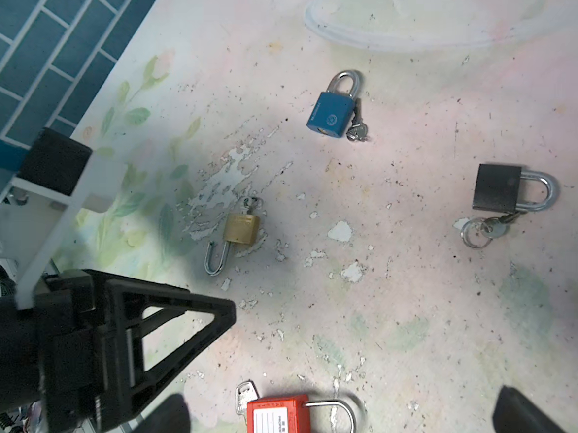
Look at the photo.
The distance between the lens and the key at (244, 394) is 0.29 m.
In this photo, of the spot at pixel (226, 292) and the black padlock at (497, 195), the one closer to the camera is the black padlock at (497, 195).
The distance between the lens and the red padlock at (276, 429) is 0.25 m.
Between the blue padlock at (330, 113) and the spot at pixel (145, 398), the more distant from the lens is the blue padlock at (330, 113).
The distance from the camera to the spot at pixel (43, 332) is 0.17 m.
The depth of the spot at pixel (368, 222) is 0.27 m.
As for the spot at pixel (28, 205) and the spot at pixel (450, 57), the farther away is the spot at pixel (450, 57).
